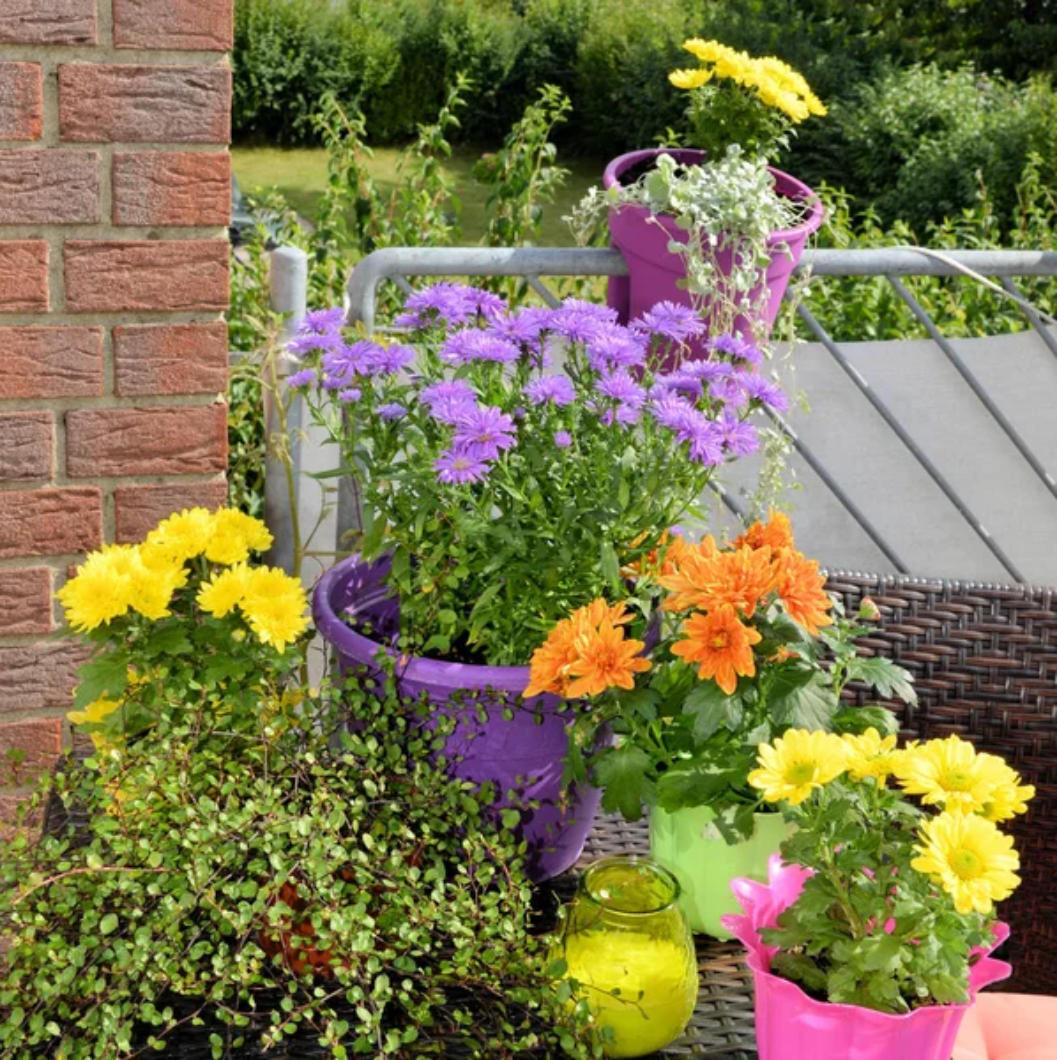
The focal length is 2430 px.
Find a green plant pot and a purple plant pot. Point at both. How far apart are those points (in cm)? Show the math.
Green plant pot: at (711, 861), depth ~ 190.3 cm
Purple plant pot: at (472, 737), depth ~ 189.9 cm
Difference in the image plane ~ 21.0 cm
Depth difference = 190.3 - 189.9 = 0.4 cm
Distance = sqrt(difference in the image plane**2 + depth difference**2) = sqrt(21.0**2 + 0.4**2) = 21.0 cm
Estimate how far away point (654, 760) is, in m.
1.909
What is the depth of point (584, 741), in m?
1.868
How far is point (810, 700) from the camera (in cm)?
184.6
